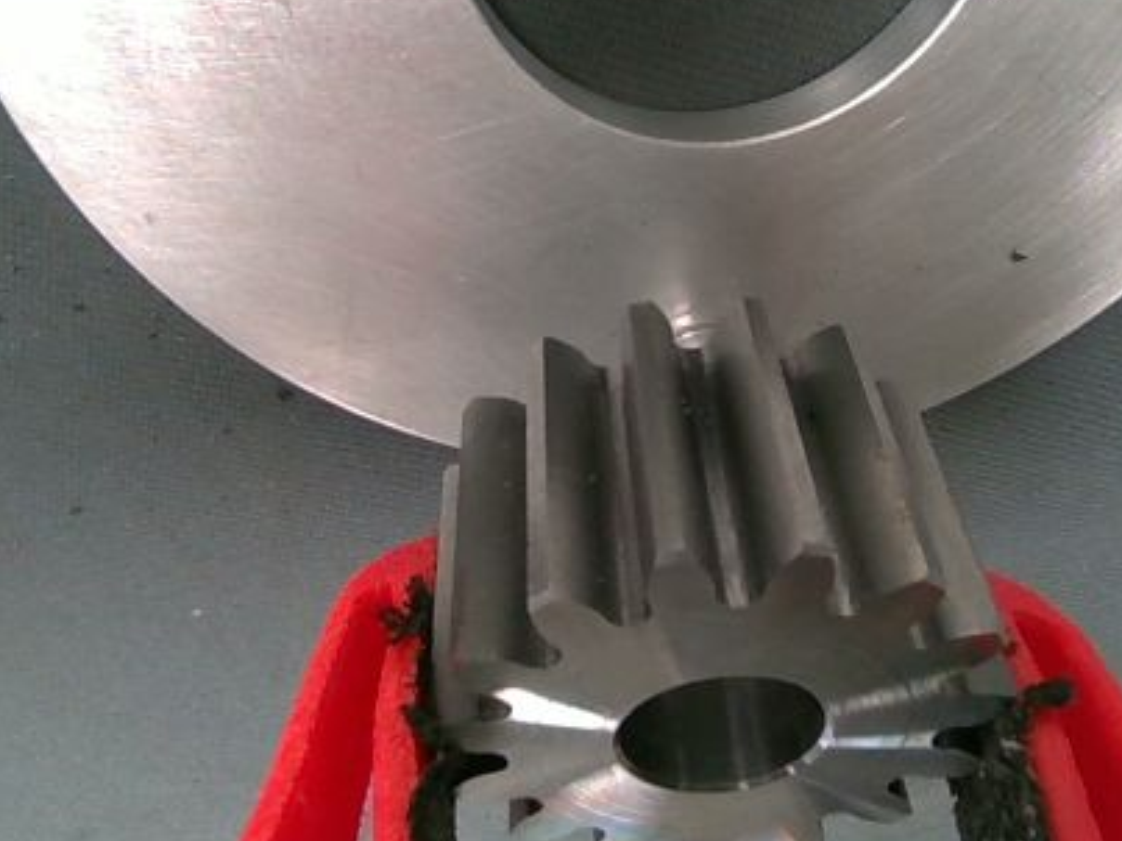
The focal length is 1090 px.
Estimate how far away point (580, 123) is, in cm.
10.3
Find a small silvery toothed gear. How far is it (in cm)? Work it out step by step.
Position in the image: (716, 619)
Edge pixels: (438, 600), (976, 558)
Apparent span = sqrt((976 - 438)^2 + (600 - 558)^2) = 540 px
Actual span: about 3.7 cm
Distance from the camera = focal length * actual span / apparent span = 1090 * 3.7 / 540 = 7.5 cm
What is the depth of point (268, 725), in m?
0.160
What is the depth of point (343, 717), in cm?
7.4
